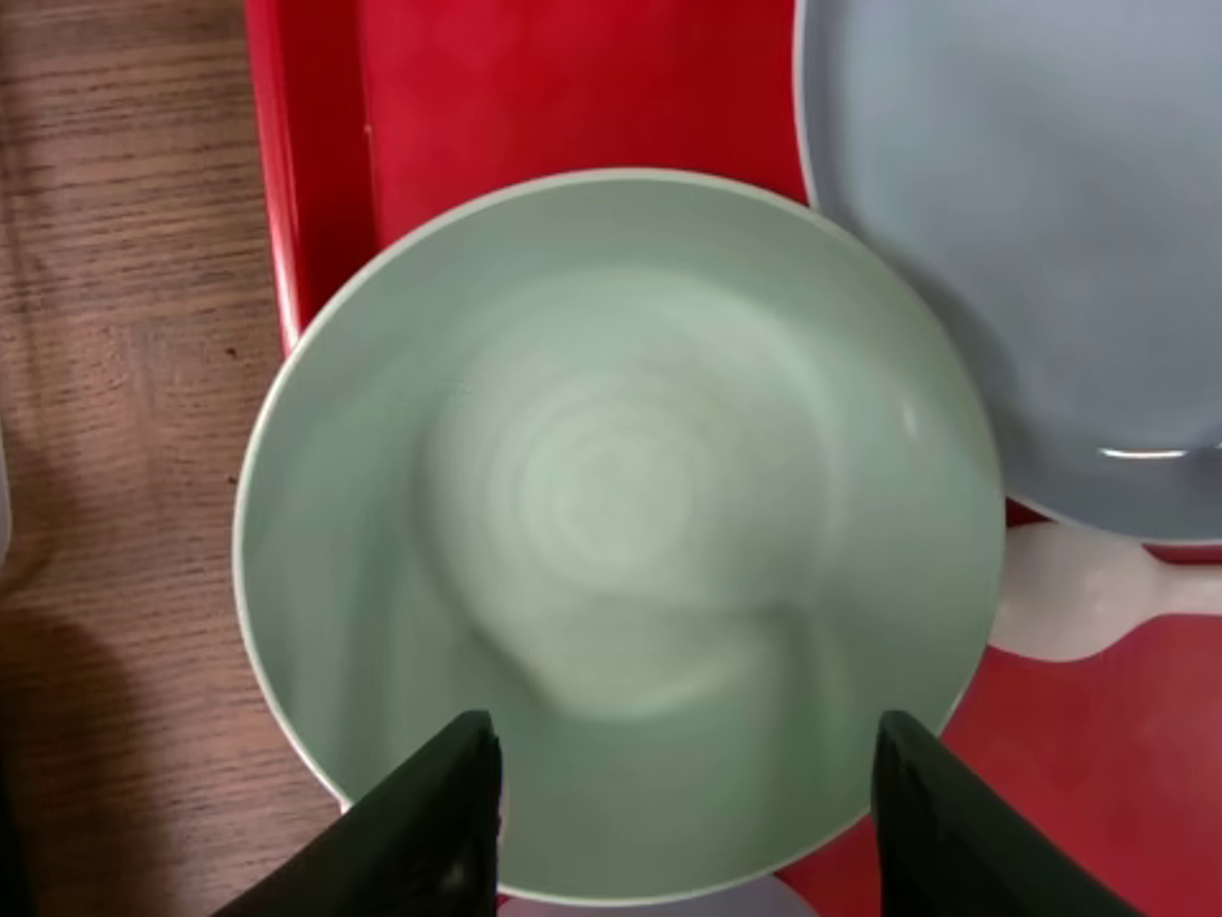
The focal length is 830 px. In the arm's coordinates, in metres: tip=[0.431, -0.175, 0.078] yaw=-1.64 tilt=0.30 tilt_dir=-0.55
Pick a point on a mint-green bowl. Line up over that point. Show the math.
Mint-green bowl: at (622, 508)
Going straight down, the gripper lands at: (634, 549)
Offset right in the picture ≈ -0.002 m
Offset up in the picture ≈ 0.010 m
Picture right, in the arm's axes = (cos(yaw), sin(yaw)) = (cos(-1.64), sin(-1.64)) = (-0.069, -0.998)
Picture up, in the arm's axes = (-sin(yaw), cos(yaw)) = (0.998, -0.069)
Move = offset right * picture right + offset up * picture up = -0.002 * (-0.069, -0.998) + 0.010 * (0.998, -0.069) = (0.010, 0.001) m
Goal = tip + move = (0.431, -0.175) + (0.010, 0.001) = (0.441, -0.174) m
Length of the move = sqrt(0.010^2 + 0.001^2) = 0.010 m
Already lined up (within 0.02 m)? 0.010 < 0.02, so yes
